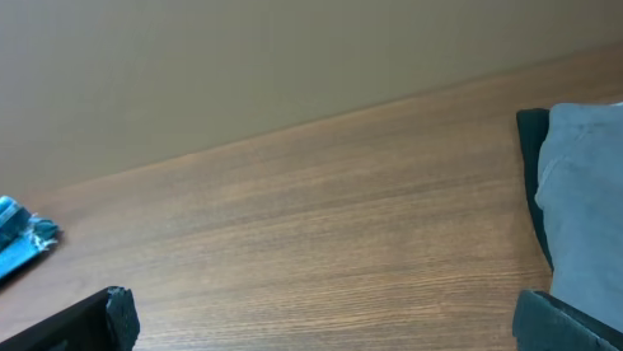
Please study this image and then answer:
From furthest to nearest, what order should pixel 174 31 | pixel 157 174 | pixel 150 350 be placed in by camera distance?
pixel 157 174
pixel 174 31
pixel 150 350

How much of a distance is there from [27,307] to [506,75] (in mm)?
665

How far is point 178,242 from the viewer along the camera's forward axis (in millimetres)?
491

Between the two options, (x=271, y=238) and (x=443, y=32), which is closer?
(x=271, y=238)

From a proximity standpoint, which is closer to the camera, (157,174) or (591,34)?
(591,34)

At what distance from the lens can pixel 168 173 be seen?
676 millimetres

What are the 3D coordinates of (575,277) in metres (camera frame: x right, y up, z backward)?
(0.161, -0.062, -0.247)

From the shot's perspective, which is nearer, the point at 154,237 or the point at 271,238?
the point at 271,238

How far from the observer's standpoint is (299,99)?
2.057ft

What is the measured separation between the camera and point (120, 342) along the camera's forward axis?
0.092m

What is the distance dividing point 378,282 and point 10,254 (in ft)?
1.668

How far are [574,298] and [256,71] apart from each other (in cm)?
49.5

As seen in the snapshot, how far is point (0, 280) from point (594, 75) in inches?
31.56

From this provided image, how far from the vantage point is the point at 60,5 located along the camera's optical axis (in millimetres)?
591

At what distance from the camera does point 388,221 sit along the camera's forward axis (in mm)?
391

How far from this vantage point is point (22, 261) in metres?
0.559

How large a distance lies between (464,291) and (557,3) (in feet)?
1.345

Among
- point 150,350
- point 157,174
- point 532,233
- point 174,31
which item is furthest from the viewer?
point 157,174

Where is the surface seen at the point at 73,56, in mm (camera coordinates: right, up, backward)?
(-367, 184, -638)

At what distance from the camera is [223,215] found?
0.509 meters

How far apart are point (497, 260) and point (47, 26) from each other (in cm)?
67.7

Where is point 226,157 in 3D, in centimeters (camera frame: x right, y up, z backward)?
(-13.1, 2.9, -64.7)

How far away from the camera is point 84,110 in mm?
695
